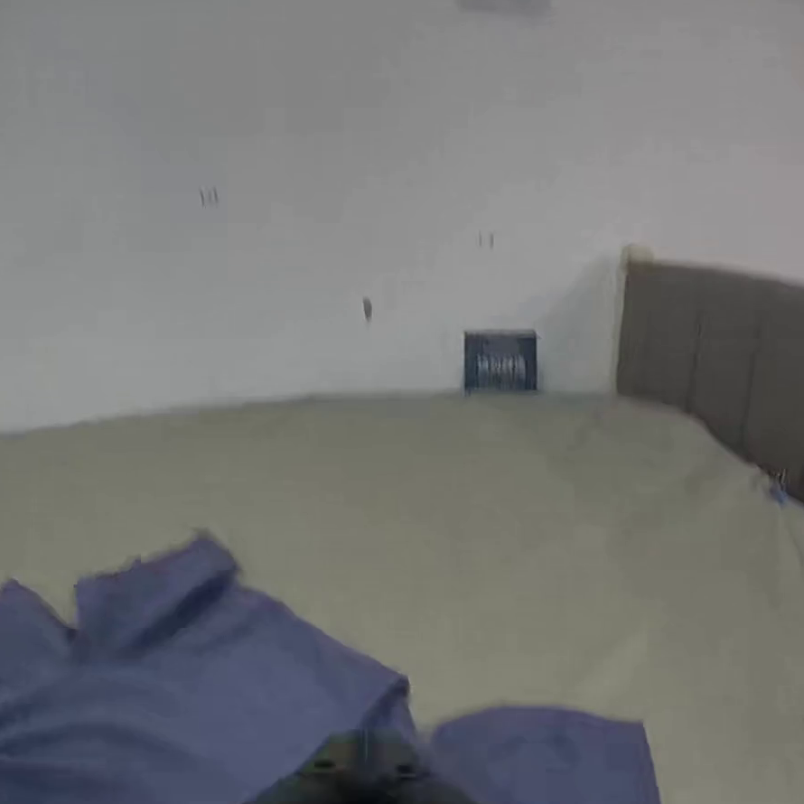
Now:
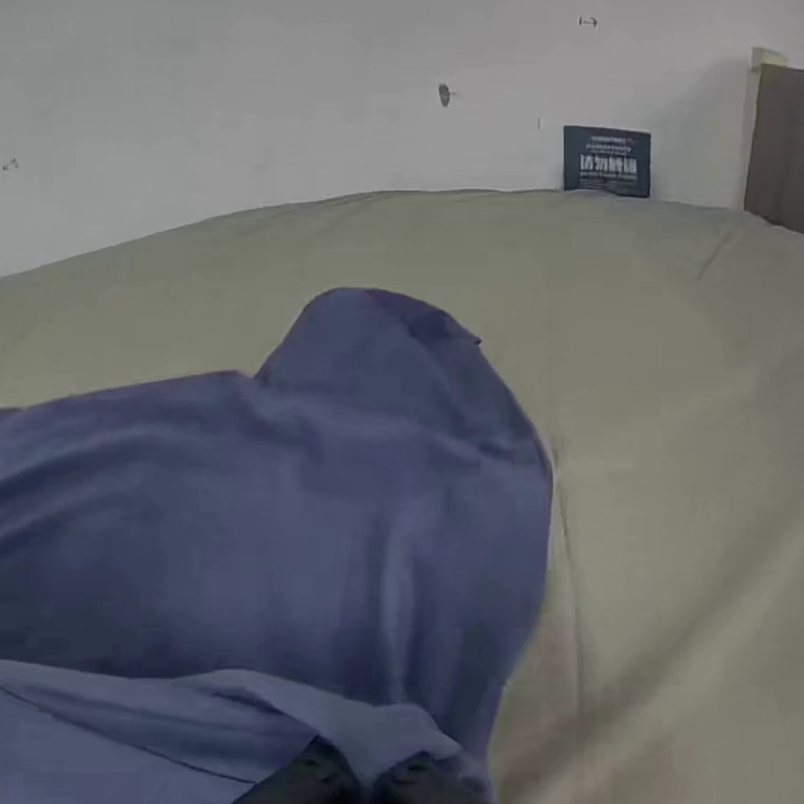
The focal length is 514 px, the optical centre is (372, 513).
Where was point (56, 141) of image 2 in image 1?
[35, 312]
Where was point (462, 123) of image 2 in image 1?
[381, 331]
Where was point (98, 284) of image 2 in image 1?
[72, 454]
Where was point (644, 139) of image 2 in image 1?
[531, 338]
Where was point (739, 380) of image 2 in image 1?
[588, 531]
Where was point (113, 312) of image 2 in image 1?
[93, 481]
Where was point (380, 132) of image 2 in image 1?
[313, 339]
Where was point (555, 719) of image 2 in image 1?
[462, 750]
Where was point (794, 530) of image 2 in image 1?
[627, 624]
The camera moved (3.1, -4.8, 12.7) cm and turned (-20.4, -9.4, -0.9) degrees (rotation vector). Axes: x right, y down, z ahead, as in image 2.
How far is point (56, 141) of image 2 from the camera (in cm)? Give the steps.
Match in image 1: (35, 312)
Lens distortion: too large to triangulate
Estimated depth ≈ 78.6 cm
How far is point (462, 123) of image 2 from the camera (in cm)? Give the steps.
Match in image 1: (381, 331)
Lens distortion: too large to triangulate
Estimated depth ≈ 76.4 cm
